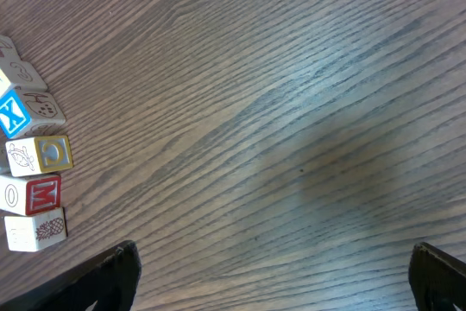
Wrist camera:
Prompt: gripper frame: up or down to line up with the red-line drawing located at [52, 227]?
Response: down

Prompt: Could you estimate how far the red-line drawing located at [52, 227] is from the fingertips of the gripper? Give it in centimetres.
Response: 25.0 cm

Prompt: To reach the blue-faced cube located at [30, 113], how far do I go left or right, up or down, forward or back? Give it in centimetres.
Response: 19.3 cm to the left, 0.9 cm up and 14.0 cm forward

